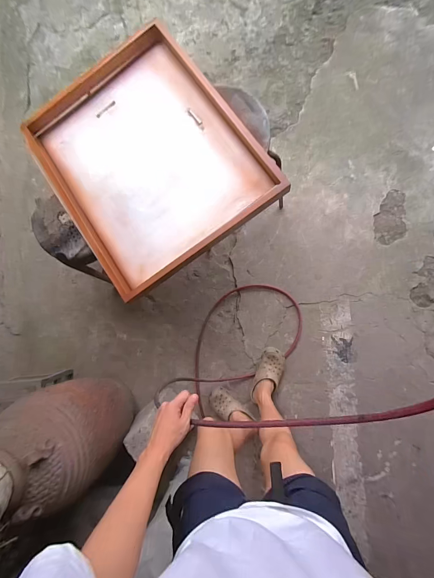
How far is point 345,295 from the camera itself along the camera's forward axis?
1242mm

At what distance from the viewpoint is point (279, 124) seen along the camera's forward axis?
1.35 meters

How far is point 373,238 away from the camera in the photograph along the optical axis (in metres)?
1.25

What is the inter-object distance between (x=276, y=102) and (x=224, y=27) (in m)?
0.51

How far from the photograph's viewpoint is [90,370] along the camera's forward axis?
1381mm

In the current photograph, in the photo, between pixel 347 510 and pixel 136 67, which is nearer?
pixel 136 67

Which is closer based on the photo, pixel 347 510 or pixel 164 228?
pixel 164 228

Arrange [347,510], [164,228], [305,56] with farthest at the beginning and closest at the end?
[305,56], [347,510], [164,228]

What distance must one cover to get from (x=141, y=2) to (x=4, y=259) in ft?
5.10

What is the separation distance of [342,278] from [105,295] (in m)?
1.11

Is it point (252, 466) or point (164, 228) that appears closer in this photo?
point (164, 228)

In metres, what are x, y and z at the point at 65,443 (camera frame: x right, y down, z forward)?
(-0.445, 0.454, 0.837)

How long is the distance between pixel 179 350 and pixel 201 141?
874 millimetres

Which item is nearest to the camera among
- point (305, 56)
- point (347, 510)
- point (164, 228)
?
point (164, 228)

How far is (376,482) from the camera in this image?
119.1cm

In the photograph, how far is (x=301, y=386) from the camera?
4.031ft

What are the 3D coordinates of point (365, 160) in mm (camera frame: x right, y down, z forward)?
(674, -585, 1293)

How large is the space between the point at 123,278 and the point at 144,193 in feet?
0.96

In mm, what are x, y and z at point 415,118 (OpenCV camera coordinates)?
(885, -760, 1269)

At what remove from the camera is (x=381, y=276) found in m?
1.23

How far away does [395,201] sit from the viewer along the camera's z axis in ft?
4.09

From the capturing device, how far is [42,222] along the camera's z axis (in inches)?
39.35

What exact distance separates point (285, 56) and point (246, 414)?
168.1 centimetres
